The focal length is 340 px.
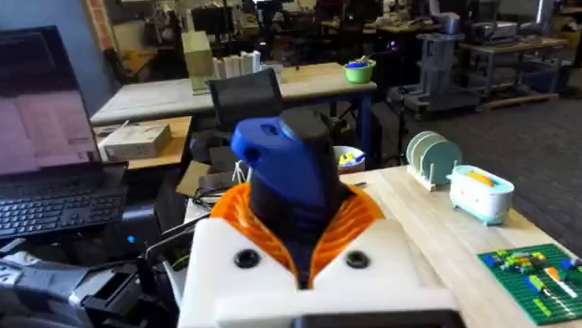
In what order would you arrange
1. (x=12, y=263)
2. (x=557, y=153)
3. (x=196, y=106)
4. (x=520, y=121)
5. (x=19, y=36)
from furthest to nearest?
(x=520, y=121)
(x=557, y=153)
(x=196, y=106)
(x=19, y=36)
(x=12, y=263)

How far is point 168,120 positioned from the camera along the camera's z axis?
1.650 m

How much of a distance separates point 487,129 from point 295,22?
84.15 inches

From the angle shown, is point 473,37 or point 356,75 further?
point 473,37

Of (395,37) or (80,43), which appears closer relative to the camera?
(80,43)

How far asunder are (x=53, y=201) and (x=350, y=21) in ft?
10.740

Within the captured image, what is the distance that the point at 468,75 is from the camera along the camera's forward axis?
374.4 cm

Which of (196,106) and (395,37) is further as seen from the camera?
(395,37)

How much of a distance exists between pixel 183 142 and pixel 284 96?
634mm

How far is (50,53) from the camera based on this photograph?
945 millimetres

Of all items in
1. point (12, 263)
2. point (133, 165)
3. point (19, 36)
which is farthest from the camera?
point (133, 165)

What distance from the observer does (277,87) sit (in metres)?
1.725

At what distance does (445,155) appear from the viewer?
0.868m

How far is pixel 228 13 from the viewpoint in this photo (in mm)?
3451

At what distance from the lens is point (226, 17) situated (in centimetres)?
345.2

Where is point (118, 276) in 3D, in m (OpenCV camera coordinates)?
(-0.208, 0.136, 0.418)

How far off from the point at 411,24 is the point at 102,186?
325.7 centimetres

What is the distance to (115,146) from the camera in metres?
1.287

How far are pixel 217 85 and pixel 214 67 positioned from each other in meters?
0.538

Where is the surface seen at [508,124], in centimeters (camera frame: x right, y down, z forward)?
(207.6, -38.0, 322.2)

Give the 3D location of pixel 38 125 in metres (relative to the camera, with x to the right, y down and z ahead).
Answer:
(-0.723, -0.112, 0.994)

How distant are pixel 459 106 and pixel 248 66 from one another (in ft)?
7.657

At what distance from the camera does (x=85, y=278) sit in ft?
1.367
